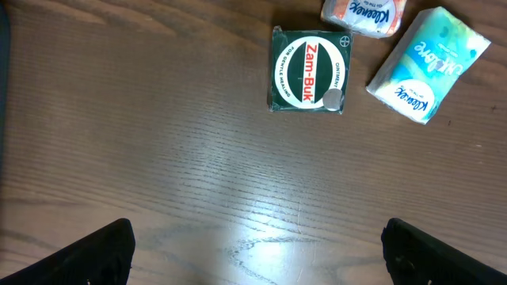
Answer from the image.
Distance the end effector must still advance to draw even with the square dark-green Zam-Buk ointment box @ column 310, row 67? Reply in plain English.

The approach depth from the fingertips to the square dark-green Zam-Buk ointment box @ column 310, row 67 is about 0.136 m.

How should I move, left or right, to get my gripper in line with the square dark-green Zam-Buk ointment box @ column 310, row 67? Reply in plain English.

Relative to the end effector, the square dark-green Zam-Buk ointment box @ column 310, row 67 falls on the right.

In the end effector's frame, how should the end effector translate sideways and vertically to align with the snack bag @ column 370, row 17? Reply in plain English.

To center the snack bag @ column 370, row 17 on the tool axis, the gripper moves 0.084 m to the right and 0.073 m up.

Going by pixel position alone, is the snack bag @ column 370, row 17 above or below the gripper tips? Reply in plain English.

The snack bag @ column 370, row 17 appears above the gripper tips in the photo.

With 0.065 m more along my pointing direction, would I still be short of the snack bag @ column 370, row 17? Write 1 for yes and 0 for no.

1

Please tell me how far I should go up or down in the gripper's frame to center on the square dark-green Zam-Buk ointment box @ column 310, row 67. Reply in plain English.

For the arm to point straight at the square dark-green Zam-Buk ointment box @ column 310, row 67, its up/down shift in the gripper's frame is 0.037 m up.

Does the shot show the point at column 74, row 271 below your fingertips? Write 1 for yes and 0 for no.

1.

